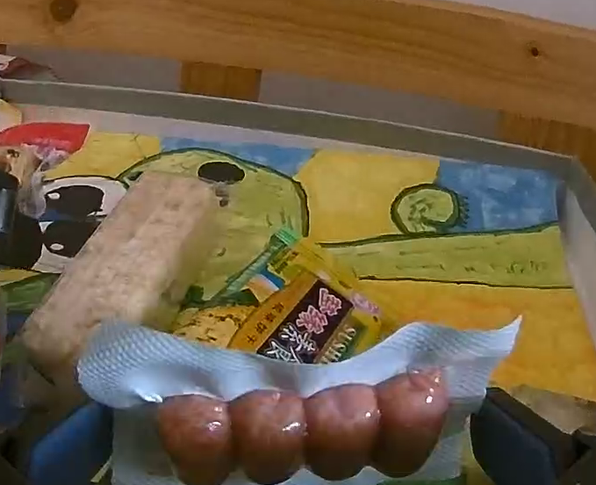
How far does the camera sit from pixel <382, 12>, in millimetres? 347mm, roughly.
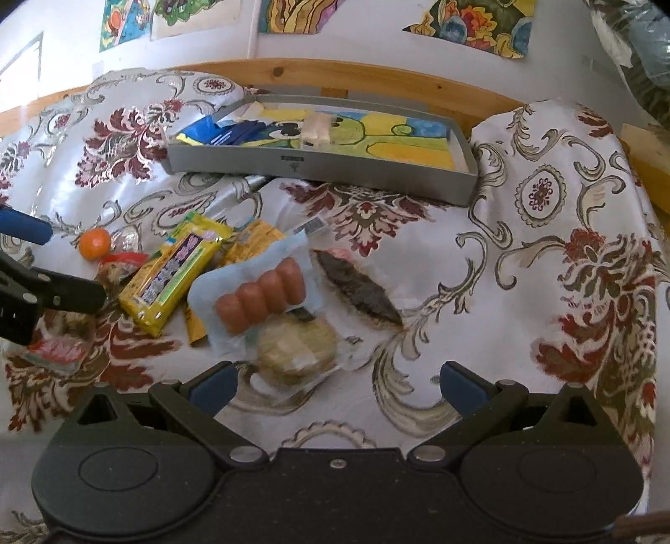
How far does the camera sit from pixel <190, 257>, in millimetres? 230mm, roughly.
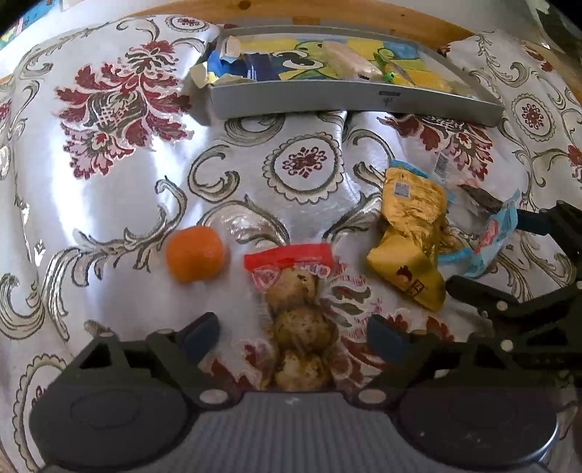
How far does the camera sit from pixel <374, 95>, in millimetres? 218mm, roughly.
